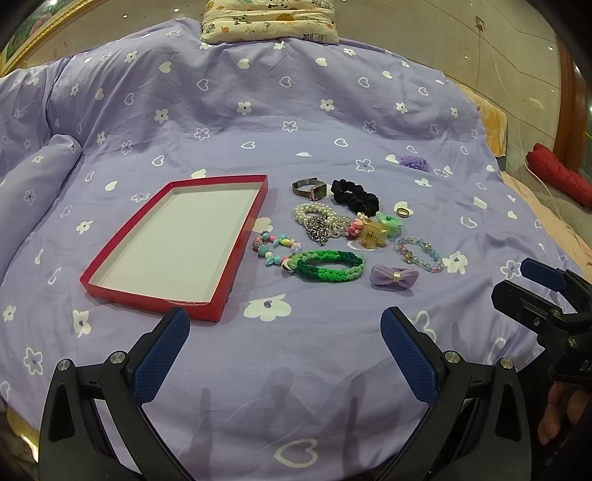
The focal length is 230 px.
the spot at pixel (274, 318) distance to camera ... 18.8 cm.
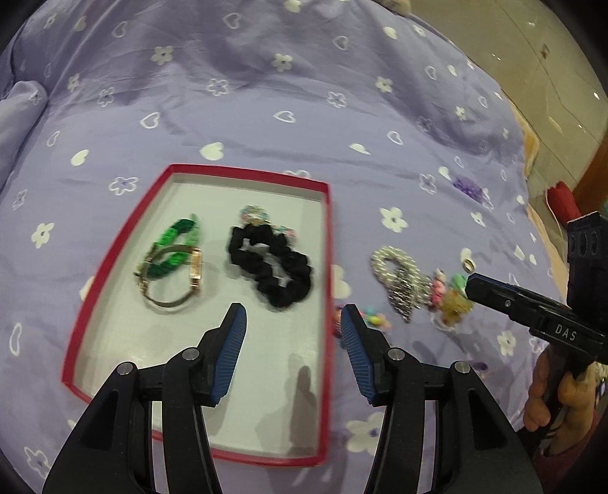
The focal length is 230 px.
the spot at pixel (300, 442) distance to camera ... 13.3 cm.
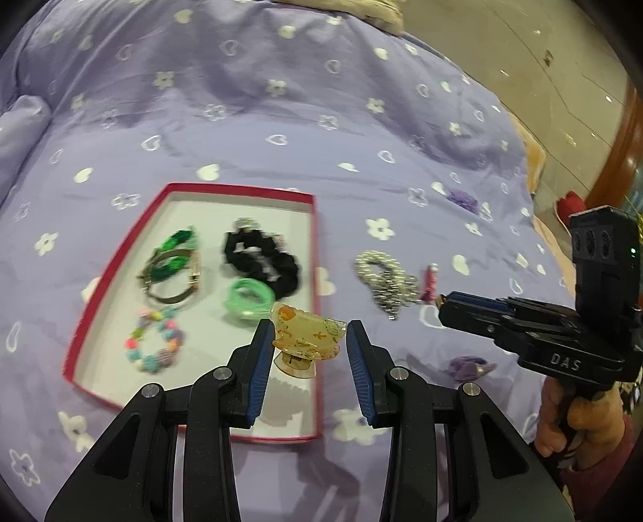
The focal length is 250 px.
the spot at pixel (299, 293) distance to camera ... 24.3 cm.
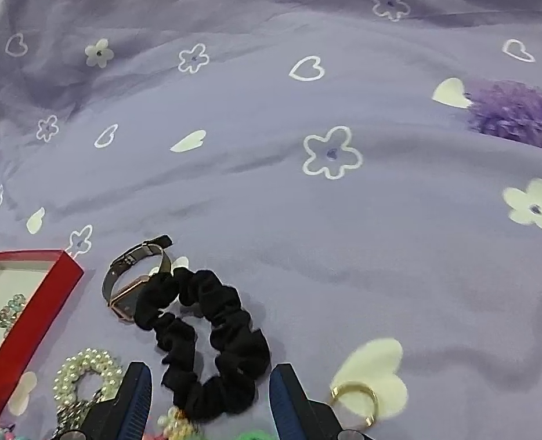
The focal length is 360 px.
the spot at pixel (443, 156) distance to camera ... 21.6 cm.
